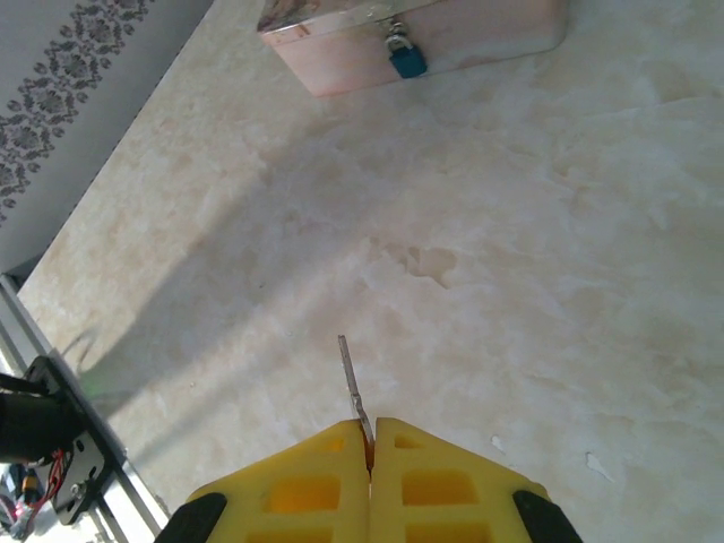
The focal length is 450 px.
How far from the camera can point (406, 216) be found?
35.0 cm

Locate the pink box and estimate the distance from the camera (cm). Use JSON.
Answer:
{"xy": [339, 57], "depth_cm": 39.0}

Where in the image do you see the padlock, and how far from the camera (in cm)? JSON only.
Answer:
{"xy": [404, 53], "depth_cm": 36.2}

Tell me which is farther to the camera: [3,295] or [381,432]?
[3,295]

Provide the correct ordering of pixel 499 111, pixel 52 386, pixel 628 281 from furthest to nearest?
1. pixel 52 386
2. pixel 499 111
3. pixel 628 281

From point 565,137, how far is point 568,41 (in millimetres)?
88

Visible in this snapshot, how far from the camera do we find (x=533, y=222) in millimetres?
301

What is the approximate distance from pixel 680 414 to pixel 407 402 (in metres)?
0.152

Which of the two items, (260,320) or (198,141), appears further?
(198,141)

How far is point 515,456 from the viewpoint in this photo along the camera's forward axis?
0.257 metres

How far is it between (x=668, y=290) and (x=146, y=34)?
0.736m

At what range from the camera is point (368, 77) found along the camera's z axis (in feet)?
1.343

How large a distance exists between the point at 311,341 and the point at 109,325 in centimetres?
26.7

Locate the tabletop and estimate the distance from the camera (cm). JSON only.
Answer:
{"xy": [543, 284], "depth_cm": 28.3}

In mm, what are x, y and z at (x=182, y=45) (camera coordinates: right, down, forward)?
(-284, -364, 696)

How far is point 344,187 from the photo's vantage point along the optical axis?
391 mm

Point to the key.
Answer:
[351,379]

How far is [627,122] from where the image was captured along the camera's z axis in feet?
0.967

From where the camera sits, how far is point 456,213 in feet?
1.084

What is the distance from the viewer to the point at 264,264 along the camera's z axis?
403 millimetres

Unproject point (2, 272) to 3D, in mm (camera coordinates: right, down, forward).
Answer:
(-520, -6, 637)
